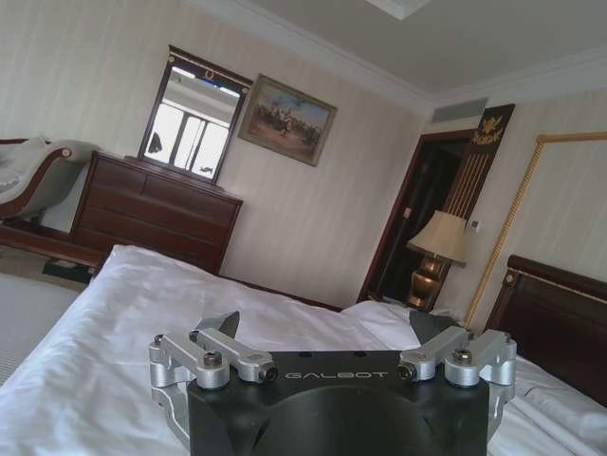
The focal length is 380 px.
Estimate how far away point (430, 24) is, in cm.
256.7
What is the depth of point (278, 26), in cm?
328.5
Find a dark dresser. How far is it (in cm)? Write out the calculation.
Pixel: (136, 201)
Edge pixels: (81, 194), (230, 238)
Span in pixels = √((230 − 81)² + (238 − 194)²) = 155 px
Physical span ≈ 112.6 cm
Depth = focal length × physical span / span in pixels = 380 × 112.6 / 155 = 276.1 cm
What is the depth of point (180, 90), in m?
3.151
